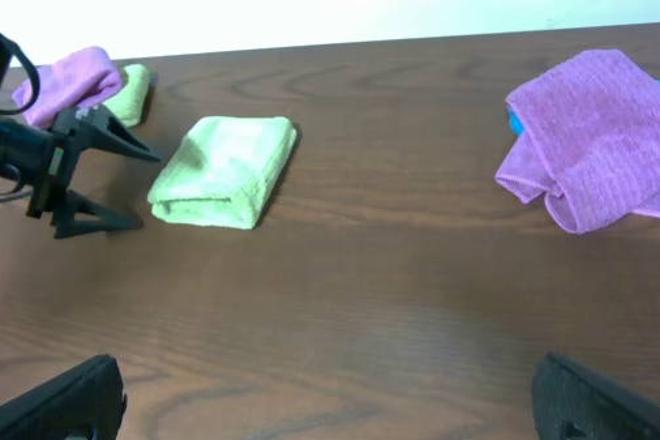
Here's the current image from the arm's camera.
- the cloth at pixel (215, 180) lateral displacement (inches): left: 4.8
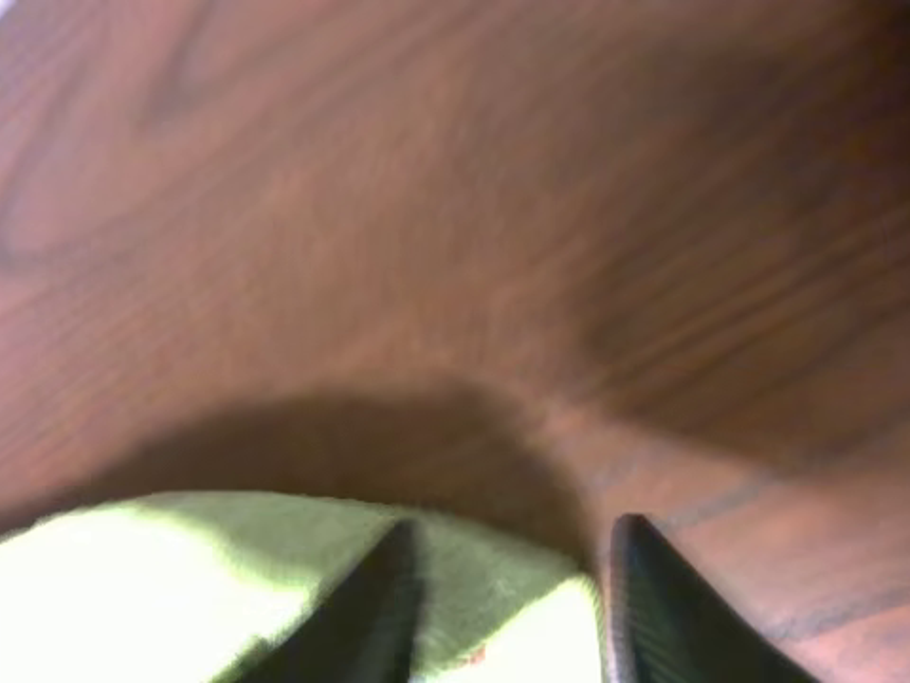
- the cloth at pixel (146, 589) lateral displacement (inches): left: 4.5
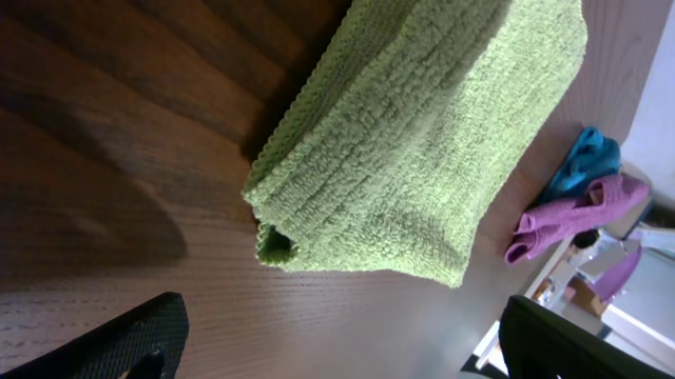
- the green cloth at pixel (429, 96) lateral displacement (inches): right: 1.0
